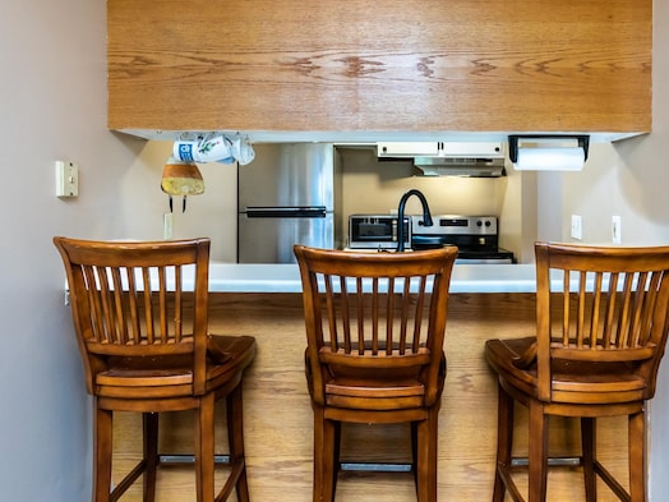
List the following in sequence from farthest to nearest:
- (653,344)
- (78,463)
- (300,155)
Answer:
1. (300,155)
2. (78,463)
3. (653,344)

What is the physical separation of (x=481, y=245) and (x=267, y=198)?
184 cm

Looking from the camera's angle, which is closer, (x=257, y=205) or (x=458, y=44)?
(x=458, y=44)

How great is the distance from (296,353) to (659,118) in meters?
1.54

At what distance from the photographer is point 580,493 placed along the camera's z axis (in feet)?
5.72

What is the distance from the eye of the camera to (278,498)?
5.66ft

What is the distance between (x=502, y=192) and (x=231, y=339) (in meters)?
3.08

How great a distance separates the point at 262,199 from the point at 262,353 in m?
2.02

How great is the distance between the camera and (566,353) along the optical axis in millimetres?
1227

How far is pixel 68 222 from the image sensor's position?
60.0 inches

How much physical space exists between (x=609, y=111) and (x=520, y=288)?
0.82m

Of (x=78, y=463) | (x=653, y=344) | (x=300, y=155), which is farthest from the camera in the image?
(x=300, y=155)

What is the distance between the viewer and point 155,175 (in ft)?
7.42

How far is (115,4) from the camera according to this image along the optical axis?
175cm

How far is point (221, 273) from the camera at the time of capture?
163 cm

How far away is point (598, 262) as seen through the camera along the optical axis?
1149 millimetres

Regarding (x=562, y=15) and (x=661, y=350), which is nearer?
(x=661, y=350)

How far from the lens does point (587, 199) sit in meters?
2.29

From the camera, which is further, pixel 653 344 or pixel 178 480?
pixel 178 480

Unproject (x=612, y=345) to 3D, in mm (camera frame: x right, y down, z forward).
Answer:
(760, 259, 1290)

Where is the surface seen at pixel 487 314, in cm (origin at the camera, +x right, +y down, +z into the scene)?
(55, 23, 168)

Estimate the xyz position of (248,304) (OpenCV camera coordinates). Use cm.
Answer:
(-31, 19, 169)

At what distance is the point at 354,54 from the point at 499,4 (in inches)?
22.3
